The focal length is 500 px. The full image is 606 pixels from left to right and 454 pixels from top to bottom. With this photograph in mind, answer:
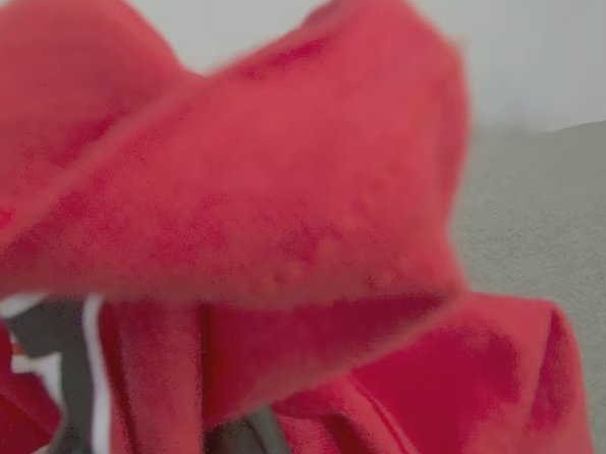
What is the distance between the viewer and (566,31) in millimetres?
674

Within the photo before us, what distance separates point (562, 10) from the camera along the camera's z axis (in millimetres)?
643

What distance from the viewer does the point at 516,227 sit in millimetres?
312

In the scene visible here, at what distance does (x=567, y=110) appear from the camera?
2.663 feet

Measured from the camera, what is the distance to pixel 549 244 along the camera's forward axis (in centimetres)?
30.4

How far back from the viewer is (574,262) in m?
0.293

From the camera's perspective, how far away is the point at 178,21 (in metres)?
0.354

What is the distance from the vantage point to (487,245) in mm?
292

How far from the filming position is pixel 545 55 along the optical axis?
26.81 inches
